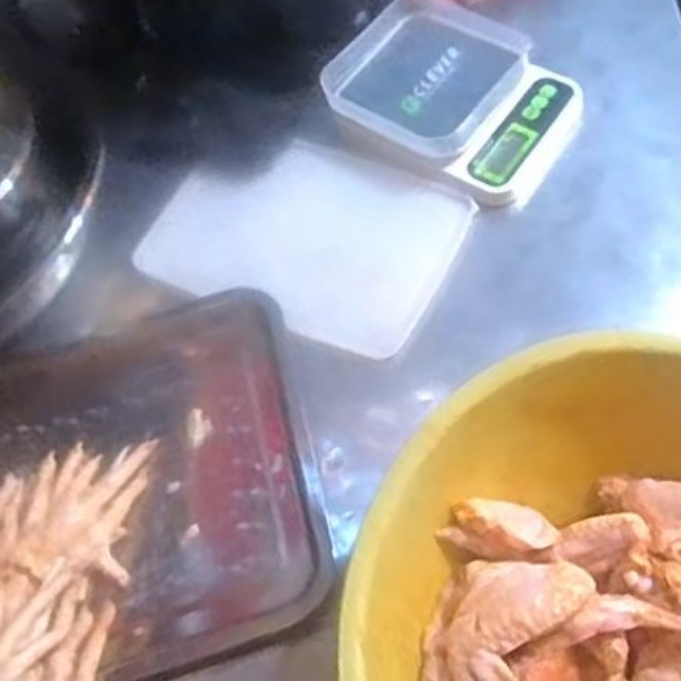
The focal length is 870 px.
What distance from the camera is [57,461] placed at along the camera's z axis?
2.219 feet

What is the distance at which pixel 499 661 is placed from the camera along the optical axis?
18.61 inches

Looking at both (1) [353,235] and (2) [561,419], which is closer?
(2) [561,419]

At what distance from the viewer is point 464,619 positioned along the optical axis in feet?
1.600

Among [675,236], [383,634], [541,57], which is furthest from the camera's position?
[541,57]

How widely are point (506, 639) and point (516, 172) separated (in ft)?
1.278

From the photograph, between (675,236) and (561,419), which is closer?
(561,419)

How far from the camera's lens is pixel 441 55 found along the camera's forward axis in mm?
772

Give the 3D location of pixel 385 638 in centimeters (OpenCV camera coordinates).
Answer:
(2.8, 16.0, 49.1)

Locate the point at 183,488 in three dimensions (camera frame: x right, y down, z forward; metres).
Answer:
(-0.104, 0.102, 0.656)

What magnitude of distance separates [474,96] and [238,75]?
8.57 inches

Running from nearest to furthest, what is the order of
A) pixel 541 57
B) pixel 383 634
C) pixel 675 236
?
pixel 383 634, pixel 675 236, pixel 541 57

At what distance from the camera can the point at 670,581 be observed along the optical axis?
477 millimetres

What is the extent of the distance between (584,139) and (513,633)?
1.438 ft

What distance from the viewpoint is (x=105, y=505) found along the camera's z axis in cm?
63.6

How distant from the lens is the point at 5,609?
593 millimetres

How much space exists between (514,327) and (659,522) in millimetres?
206

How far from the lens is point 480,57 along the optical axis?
764 millimetres

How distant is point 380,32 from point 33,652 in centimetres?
55.9

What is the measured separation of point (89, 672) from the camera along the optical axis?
57.7 cm

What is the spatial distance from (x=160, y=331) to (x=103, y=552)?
0.186 m

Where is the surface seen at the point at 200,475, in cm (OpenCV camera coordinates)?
(-9.3, 9.3, 65.7)

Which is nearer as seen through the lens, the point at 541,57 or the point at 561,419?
the point at 561,419
